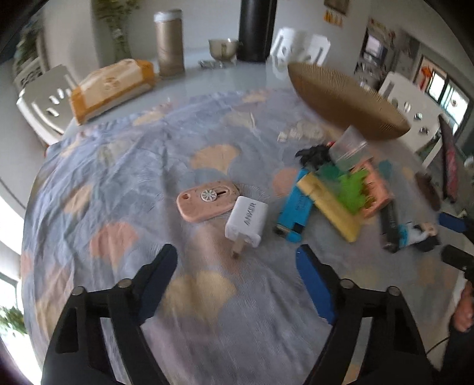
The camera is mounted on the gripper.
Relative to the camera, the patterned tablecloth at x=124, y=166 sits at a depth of 7.2 inches.
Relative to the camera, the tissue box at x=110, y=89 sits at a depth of 9.7 inches.
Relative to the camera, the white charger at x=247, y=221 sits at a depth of 5.0 inches.
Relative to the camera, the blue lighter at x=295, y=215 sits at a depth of 5.8 inches.
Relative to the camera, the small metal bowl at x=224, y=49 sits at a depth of 17.3 inches.
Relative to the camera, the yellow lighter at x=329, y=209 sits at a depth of 5.8 inches.
